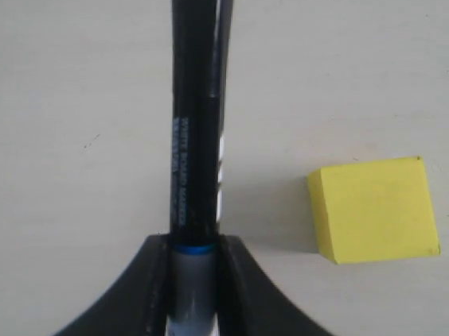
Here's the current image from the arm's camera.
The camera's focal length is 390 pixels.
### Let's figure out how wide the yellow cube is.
about 76 millimeters

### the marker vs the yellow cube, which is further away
the yellow cube

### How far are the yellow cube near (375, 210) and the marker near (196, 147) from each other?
about 186 millimeters

